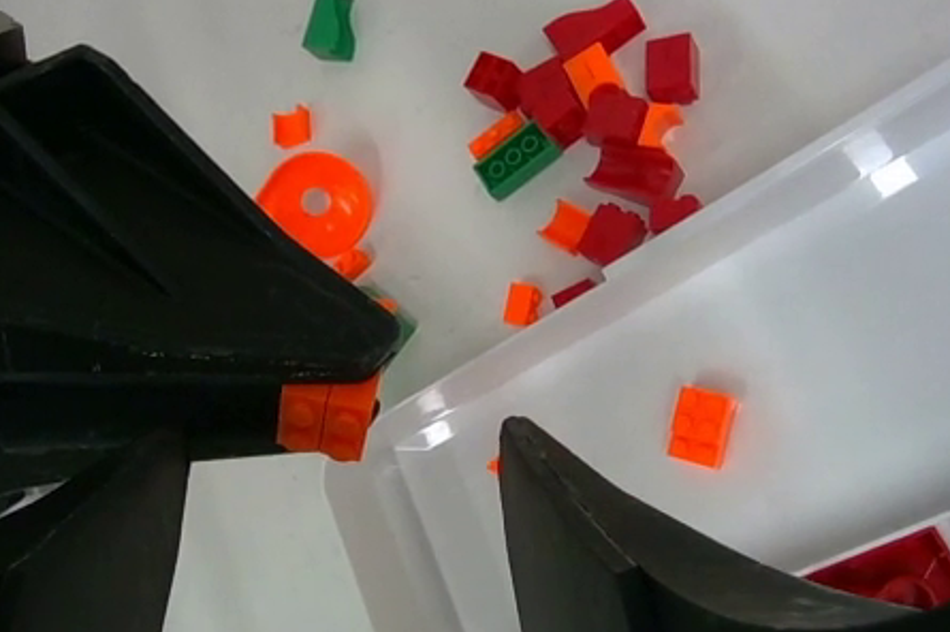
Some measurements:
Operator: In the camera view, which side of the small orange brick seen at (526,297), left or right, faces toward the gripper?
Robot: Left.
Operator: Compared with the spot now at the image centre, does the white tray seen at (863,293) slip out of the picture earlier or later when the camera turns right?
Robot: Later.
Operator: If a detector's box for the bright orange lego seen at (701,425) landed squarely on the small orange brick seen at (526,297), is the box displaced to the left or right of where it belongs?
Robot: Left.
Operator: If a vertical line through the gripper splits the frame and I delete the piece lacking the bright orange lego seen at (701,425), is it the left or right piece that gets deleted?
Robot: Left.
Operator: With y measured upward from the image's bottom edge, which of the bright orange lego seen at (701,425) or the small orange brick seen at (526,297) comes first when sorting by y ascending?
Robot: The bright orange lego.
